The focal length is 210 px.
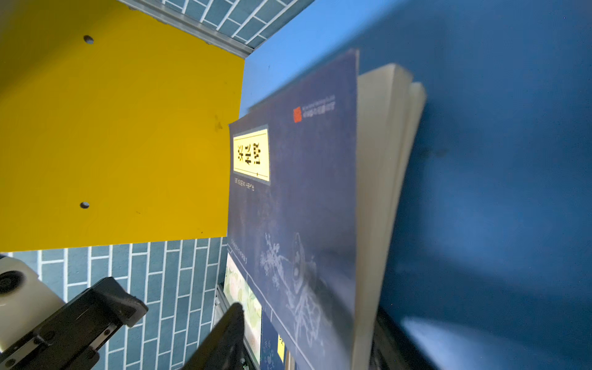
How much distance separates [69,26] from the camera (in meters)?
0.163

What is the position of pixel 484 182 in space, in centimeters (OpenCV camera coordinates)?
(6.0, -0.4, 6.9)

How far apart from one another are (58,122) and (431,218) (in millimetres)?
270

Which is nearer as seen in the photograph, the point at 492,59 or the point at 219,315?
the point at 492,59

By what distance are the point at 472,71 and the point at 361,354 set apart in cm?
9.8

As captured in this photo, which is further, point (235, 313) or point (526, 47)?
point (235, 313)

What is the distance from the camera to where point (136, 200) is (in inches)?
8.25

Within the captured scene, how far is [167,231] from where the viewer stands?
22.9 centimetres

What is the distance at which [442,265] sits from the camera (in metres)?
0.078

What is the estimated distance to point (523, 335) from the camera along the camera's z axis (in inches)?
2.39

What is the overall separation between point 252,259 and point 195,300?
2.329 ft

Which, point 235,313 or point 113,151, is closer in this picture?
point 235,313

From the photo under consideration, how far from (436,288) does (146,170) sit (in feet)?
0.821

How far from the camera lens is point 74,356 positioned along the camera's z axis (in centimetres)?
22.2

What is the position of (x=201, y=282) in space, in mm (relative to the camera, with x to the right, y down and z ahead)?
(-341, 285, 717)

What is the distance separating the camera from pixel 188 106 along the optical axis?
0.219 meters

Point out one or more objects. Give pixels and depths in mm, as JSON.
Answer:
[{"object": "cover", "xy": [298, 208], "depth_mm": 98}]

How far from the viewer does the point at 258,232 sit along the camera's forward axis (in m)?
0.148
